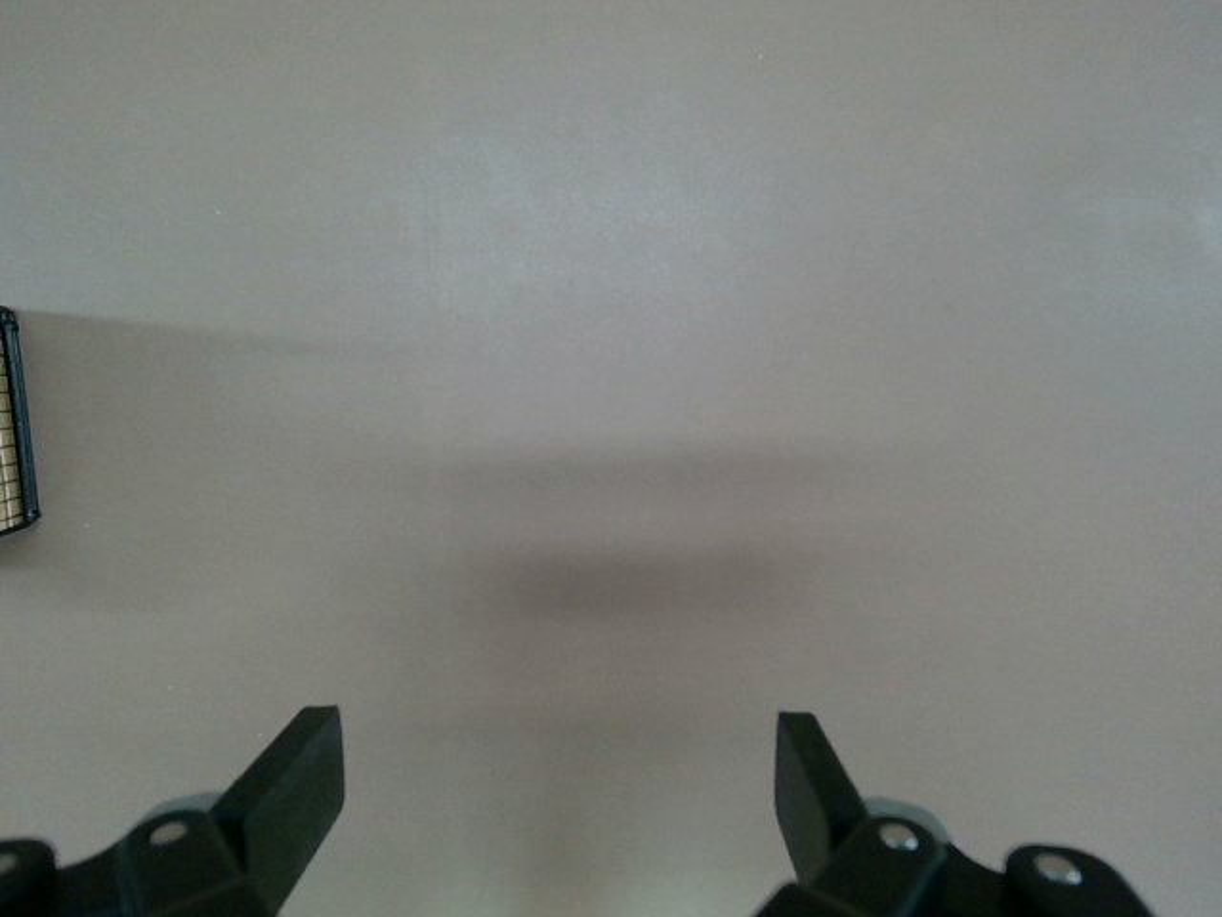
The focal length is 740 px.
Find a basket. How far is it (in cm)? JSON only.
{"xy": [16, 430], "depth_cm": 52.7}
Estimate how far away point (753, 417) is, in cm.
54.9
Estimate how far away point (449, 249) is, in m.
0.522
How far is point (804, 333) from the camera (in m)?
0.539
